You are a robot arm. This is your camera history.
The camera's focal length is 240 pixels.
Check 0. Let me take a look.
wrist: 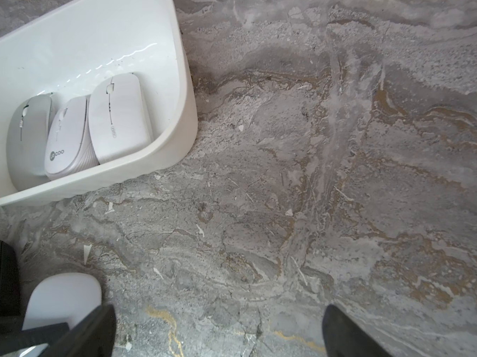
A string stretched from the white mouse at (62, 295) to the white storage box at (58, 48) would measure 24 centimetres.
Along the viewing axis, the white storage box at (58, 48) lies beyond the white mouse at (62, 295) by 4 centimetres.
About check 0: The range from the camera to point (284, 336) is 19 centimetres.
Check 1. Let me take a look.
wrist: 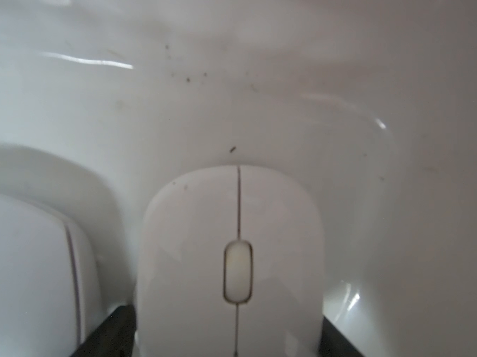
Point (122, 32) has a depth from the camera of 6 centimetres.
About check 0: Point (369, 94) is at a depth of 22 centimetres.
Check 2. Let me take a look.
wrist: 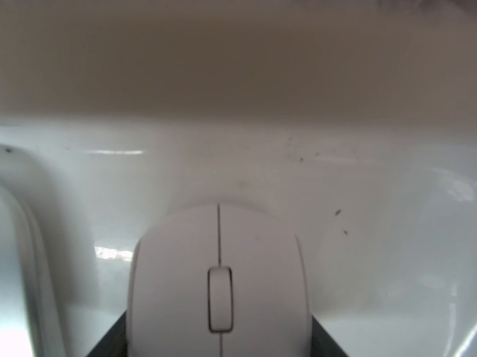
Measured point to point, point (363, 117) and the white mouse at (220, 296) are 7 centimetres apart.
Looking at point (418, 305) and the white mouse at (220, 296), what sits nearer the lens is the white mouse at (220, 296).
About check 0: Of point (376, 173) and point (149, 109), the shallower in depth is point (376, 173).
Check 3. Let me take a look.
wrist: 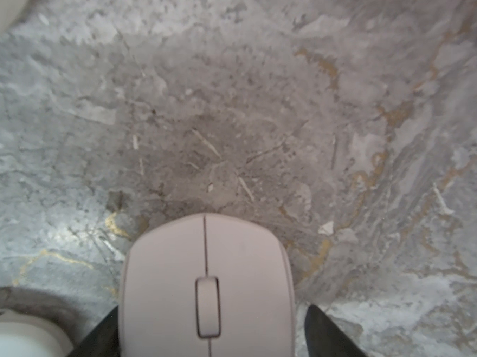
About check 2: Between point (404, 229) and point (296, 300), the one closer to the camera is point (296, 300).
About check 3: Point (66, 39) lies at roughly 6 centimetres from the camera.
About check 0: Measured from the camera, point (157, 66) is 26 centimetres away.
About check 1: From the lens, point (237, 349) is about 7 centimetres away.
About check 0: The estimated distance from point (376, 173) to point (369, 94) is 7 centimetres.
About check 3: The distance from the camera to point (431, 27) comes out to 8 centimetres.
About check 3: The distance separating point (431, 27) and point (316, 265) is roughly 8 centimetres.
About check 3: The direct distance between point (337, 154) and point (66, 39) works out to 9 centimetres.
